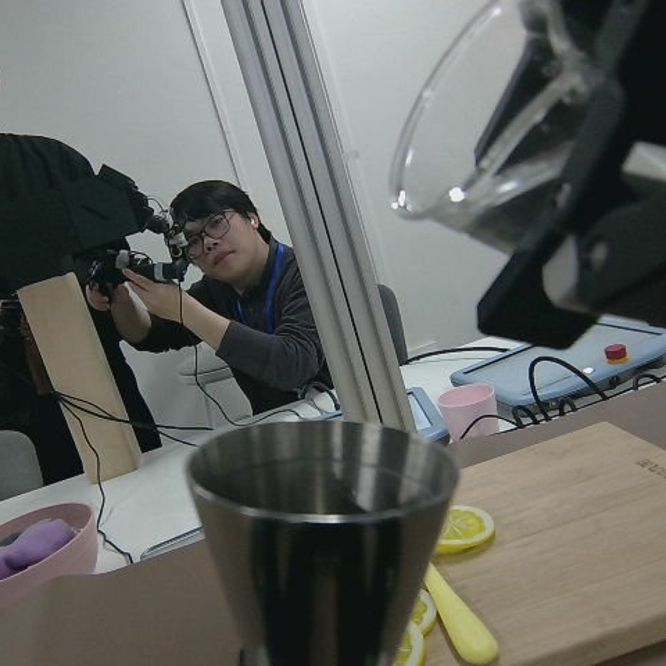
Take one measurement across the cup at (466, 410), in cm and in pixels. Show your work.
Actual size: about 6.8 cm
Endpoints: (442, 415), (496, 406)
Apparent size = sqrt((496 - 442)^2 + (415 - 406)^2) = 55 px
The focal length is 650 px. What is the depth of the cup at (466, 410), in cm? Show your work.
Depth = focal length * actual size / apparent size = 650 * 6.8 / 55 = 80.4 cm
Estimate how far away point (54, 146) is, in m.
1.68
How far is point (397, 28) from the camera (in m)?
2.44
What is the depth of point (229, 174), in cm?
244.1
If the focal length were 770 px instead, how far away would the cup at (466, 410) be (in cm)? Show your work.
Depth = focal length * actual size / apparent size = 770 * 6.8 / 55 = 95.2 cm
